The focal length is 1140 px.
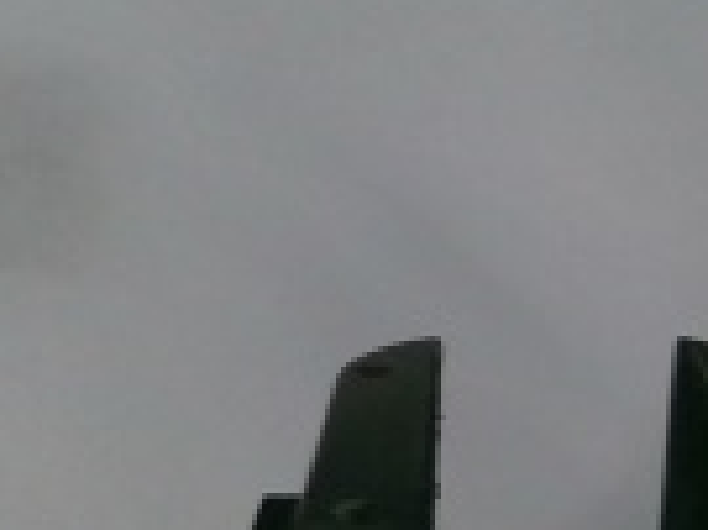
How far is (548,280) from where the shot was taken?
0.238 m

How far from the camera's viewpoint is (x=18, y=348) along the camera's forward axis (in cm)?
22.4

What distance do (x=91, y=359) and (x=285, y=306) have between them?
0.039m

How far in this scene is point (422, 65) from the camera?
0.266m

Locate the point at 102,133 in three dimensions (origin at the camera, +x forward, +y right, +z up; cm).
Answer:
(25.2, -5.3, 2.8)

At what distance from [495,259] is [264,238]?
4.8cm

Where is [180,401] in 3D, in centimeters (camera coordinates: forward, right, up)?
(21.9, -3.3, -2.6)

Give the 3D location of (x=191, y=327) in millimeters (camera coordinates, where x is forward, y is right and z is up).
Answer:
(228, -32, -13)

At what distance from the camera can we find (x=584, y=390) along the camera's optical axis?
224 mm

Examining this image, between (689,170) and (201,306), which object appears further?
(689,170)

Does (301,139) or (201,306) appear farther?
(301,139)

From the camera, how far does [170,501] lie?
20.9cm

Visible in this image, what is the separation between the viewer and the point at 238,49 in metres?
0.266

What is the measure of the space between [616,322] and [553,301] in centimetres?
1.4

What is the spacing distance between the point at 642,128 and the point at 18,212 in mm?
138

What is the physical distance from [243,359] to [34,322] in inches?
1.63

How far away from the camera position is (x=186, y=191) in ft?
0.802

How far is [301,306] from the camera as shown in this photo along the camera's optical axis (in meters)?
0.231

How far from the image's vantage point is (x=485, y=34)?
0.272 meters

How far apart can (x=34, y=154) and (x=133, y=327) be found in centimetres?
4.7
